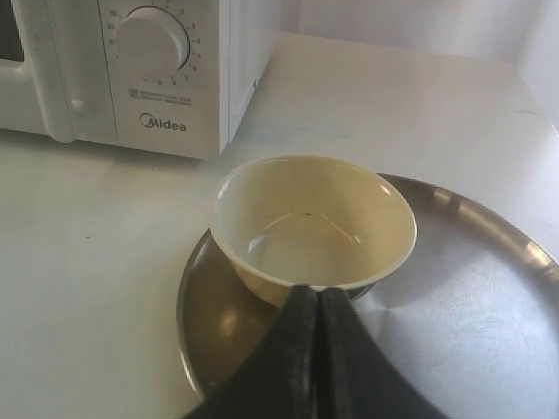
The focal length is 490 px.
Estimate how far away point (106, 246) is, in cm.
33.2
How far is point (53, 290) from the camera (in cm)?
29.9
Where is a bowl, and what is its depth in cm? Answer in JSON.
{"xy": [318, 222], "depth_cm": 35.5}
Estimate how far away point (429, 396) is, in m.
0.26
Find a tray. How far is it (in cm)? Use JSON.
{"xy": [481, 320], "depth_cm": 30.7}
